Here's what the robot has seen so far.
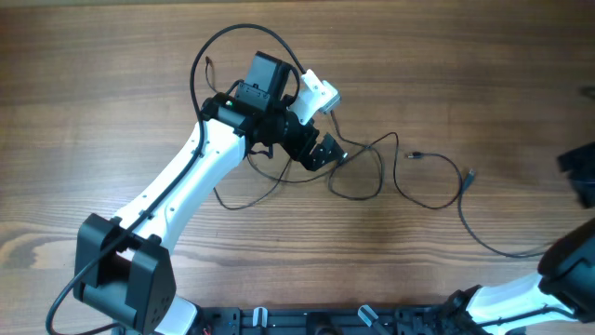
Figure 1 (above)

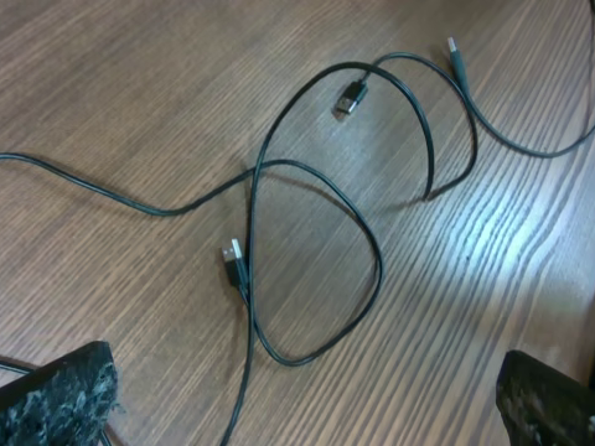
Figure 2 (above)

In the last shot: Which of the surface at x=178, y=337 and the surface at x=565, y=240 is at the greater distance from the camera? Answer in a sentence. The surface at x=565, y=240 is further away.
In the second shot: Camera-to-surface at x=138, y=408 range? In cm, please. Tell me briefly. About 22.6cm.
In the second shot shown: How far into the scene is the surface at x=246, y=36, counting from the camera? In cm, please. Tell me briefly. Depth: 30.2cm.
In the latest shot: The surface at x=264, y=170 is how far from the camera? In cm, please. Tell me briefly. Somewhere near 28.3cm.
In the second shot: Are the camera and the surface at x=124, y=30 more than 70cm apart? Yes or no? No.
